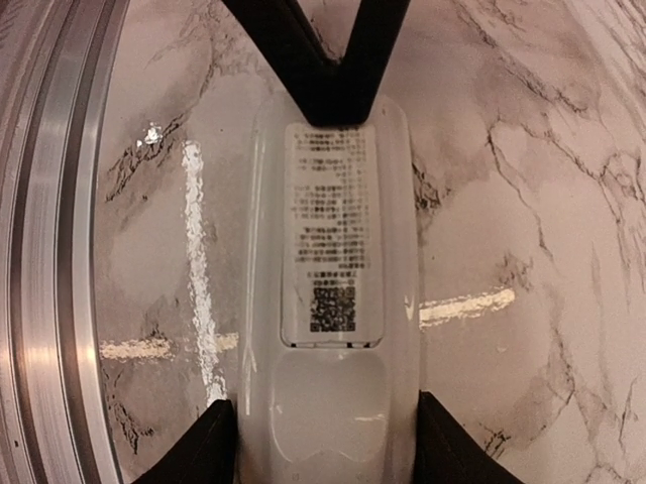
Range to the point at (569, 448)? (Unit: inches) That's 3.6 inches.
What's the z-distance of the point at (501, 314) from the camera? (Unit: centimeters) Approximately 10.3 centimeters.
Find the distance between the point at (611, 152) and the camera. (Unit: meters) Close to 0.120 meters.
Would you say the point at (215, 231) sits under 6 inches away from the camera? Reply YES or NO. YES
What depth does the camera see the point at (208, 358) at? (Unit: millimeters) Around 100 millimeters.
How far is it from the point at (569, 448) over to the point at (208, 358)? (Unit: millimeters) Somewhere around 136 millimeters.
